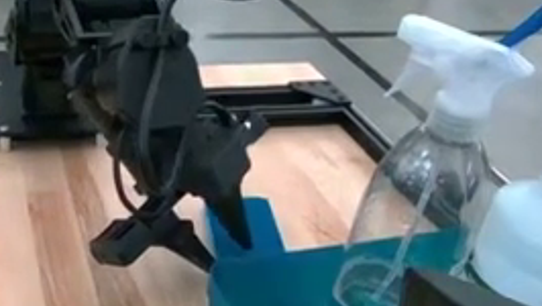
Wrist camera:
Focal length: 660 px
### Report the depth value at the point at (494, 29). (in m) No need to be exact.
4.20 m

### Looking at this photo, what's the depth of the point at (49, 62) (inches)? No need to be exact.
27 in

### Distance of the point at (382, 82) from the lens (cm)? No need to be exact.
328 cm

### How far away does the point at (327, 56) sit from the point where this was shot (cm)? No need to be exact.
342 cm

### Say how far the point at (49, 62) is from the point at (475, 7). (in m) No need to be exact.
4.18 m

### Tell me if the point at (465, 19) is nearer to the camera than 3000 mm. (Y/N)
N

